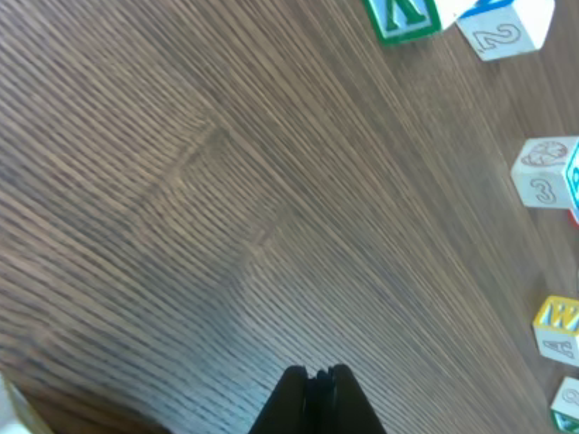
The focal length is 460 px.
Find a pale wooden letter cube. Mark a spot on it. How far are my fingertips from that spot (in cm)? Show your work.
Where the fingertips would meet: at (317, 390), depth ~ 9.5 cm
Pale wooden letter cube: at (565, 324), depth ~ 28.7 cm
Forward = object depth - fingertip depth = 28.7 - 9.5 = 19.2 cm
Right of the fingertips ~ 15.5 cm
Down from the fingertips ~ 2.7 cm
Total distance = sqrt(forward**2 + right**2 + down**2) = sqrt(19.2**2 + 15.5**2 + 2.7**2) = 24.8 cm
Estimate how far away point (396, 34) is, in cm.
17.6
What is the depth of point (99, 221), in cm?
12.0
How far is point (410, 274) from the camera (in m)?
0.21
